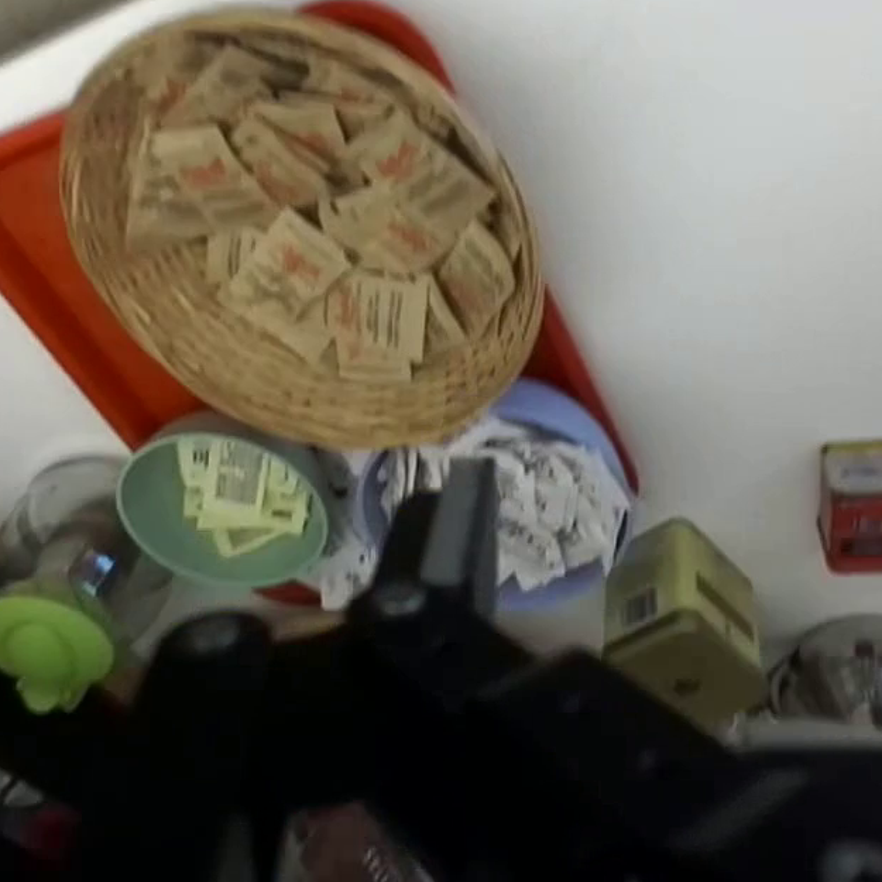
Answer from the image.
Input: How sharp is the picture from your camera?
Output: The picture is rather soft and blurry, so most of the small print can't be read.
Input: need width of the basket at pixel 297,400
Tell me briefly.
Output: Just about 224 millimeters.
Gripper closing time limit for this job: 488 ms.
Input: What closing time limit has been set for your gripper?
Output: 488 ms
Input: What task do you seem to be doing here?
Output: I seem to be reaching for or sorting packets in bowls on a table, though the exact goal isn't clear.
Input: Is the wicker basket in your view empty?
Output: No, it holds many tan paper packets.
